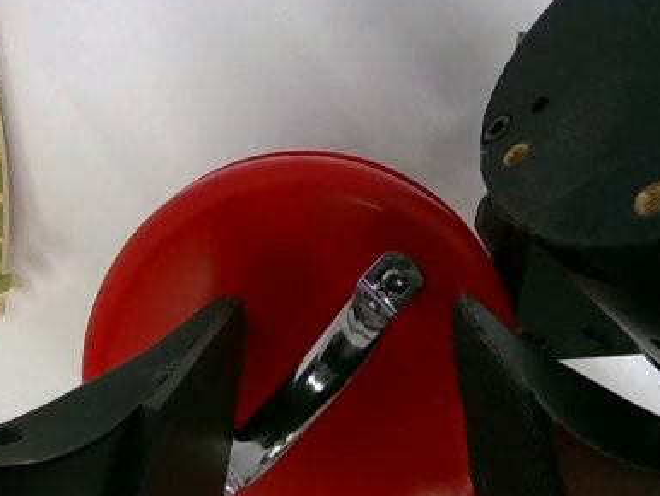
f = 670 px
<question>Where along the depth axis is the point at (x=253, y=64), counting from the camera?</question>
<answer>313 millimeters</answer>
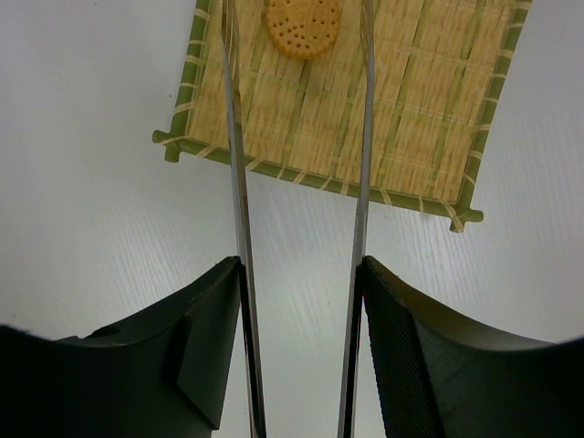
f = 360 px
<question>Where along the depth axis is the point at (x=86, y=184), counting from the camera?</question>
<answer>259 millimeters</answer>
